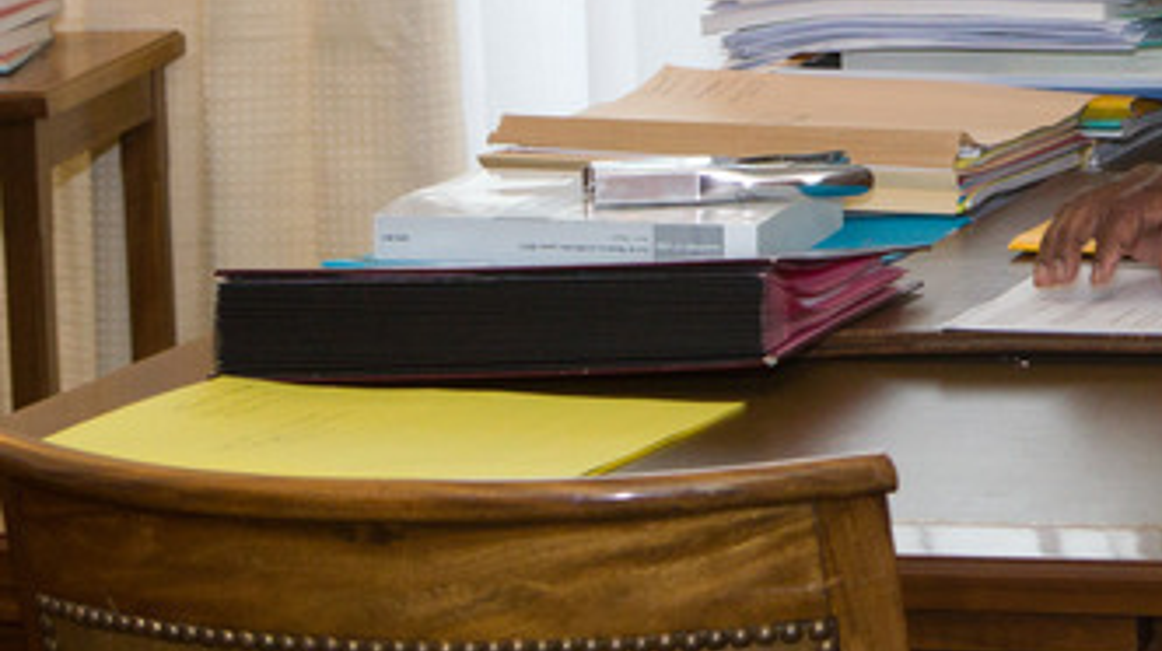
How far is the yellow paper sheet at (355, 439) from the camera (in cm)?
400.6
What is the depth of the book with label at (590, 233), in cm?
421.6
